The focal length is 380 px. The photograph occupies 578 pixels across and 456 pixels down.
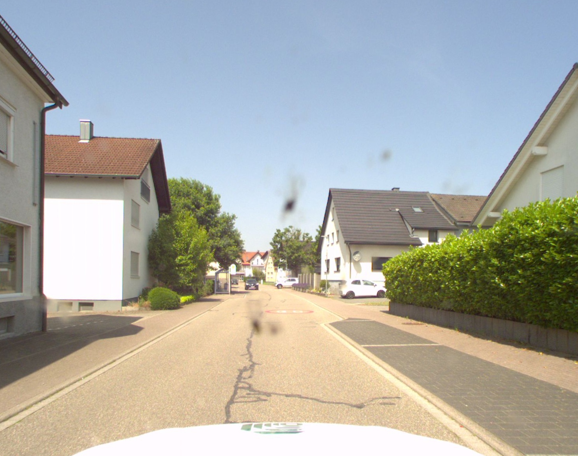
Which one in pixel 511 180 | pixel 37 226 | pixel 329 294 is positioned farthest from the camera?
pixel 329 294

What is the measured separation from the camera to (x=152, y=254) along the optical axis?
2303 centimetres

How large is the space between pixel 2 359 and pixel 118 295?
11863 millimetres

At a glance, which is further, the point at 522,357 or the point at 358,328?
the point at 358,328

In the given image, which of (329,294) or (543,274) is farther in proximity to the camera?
(329,294)

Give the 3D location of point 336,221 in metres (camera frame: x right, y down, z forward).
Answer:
(4.18, -0.42, 35.05)

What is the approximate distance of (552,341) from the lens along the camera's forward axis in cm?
810

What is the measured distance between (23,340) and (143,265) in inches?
563

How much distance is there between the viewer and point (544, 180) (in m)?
15.7

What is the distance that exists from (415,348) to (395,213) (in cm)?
2785

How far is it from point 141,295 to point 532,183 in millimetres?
19476

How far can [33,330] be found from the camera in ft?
31.7

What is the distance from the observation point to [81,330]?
10.7 m

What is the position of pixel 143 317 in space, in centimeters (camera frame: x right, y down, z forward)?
(-580, 350, 1442)

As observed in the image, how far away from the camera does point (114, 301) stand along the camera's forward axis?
1764cm

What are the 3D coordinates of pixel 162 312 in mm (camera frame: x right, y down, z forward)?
(-5976, 3899, 17145)

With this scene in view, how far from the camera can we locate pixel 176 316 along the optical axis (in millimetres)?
15125

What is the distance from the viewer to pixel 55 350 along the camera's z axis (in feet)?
23.9

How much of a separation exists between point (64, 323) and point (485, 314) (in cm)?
1411

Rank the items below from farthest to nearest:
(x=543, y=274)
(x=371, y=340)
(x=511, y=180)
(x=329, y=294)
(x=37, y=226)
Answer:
1. (x=329, y=294)
2. (x=511, y=180)
3. (x=37, y=226)
4. (x=371, y=340)
5. (x=543, y=274)

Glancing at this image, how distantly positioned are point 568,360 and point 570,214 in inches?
102

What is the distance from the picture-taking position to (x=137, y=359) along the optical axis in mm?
7119

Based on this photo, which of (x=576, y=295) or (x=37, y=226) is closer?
(x=576, y=295)
